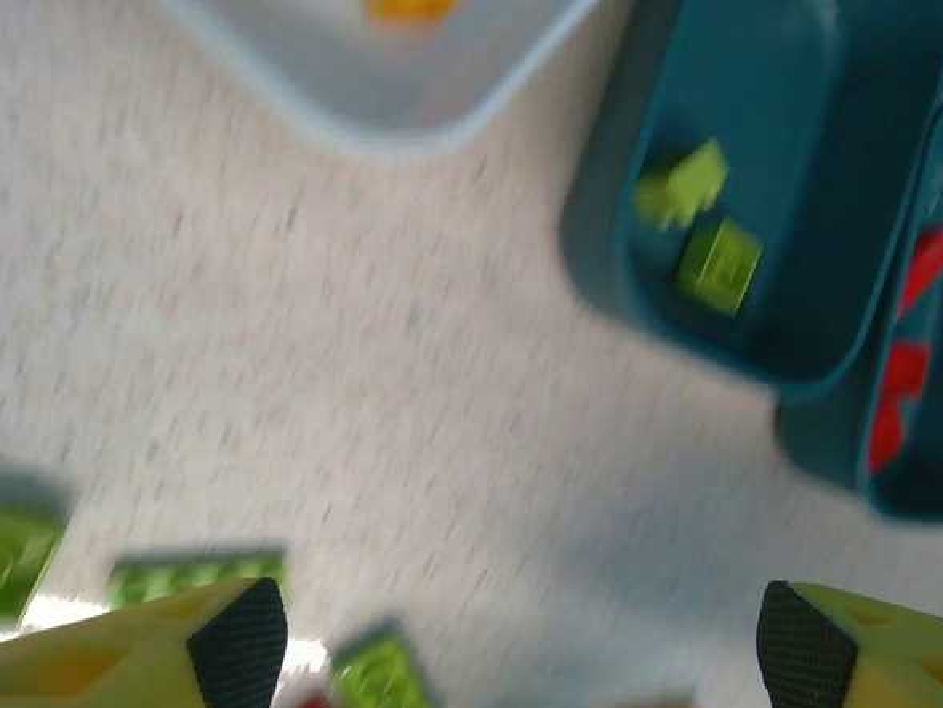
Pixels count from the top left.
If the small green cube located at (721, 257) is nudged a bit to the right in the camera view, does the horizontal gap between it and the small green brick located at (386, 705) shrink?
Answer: no
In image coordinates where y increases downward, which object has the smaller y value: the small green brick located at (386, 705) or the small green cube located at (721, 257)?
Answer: the small green cube
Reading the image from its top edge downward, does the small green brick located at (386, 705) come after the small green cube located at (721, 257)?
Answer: yes
